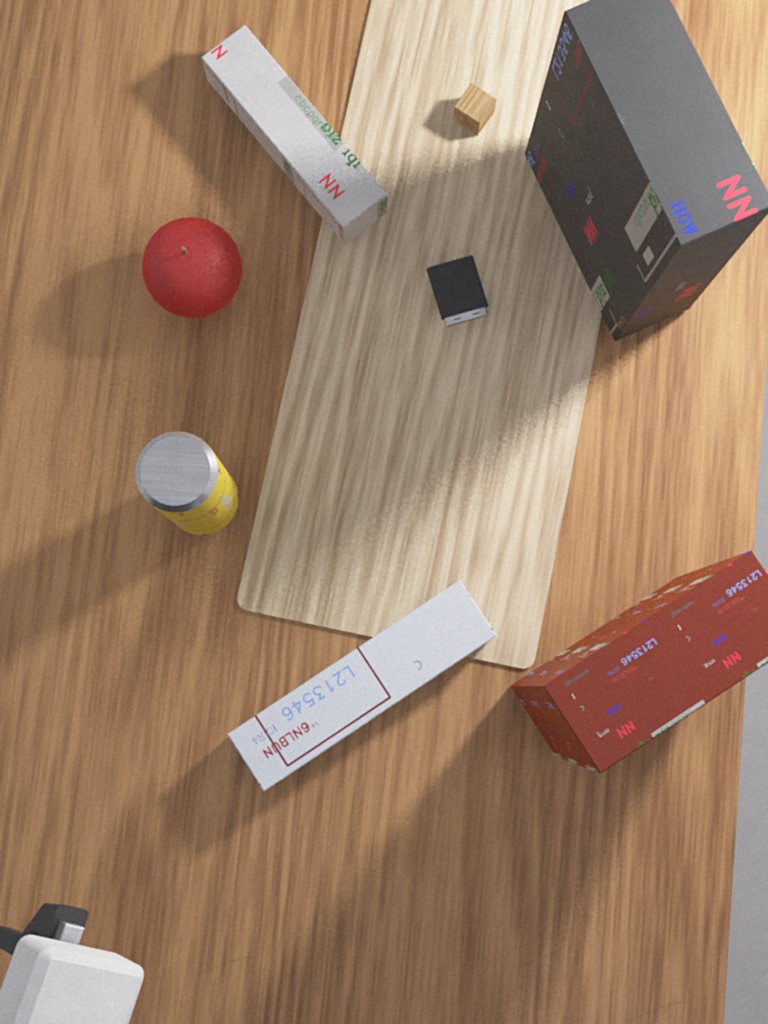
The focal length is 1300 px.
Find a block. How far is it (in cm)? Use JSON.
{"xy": [474, 109], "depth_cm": 97.8}
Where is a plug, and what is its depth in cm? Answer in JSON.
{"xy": [458, 291], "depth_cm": 97.4}
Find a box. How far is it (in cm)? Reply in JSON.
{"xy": [641, 161], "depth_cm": 77.2}
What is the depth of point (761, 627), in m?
0.760
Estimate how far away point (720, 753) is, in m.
0.941
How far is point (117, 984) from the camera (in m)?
0.539
